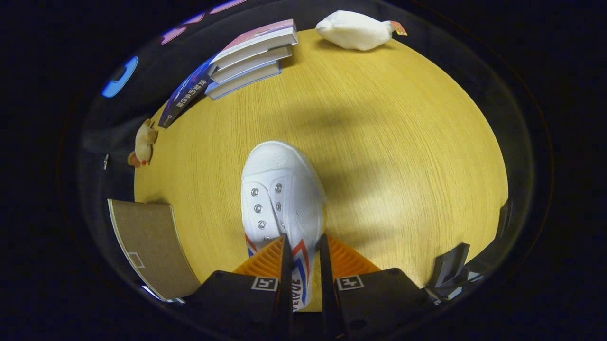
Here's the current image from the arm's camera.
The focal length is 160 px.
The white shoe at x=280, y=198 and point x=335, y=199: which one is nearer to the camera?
the white shoe at x=280, y=198

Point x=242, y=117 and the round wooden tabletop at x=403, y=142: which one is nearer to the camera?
the round wooden tabletop at x=403, y=142

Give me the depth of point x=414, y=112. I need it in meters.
0.164 m

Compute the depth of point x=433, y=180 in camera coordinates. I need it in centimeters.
14.8 cm

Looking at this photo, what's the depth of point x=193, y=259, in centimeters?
21.8 cm

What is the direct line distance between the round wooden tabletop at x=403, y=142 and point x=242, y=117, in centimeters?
24.3 cm

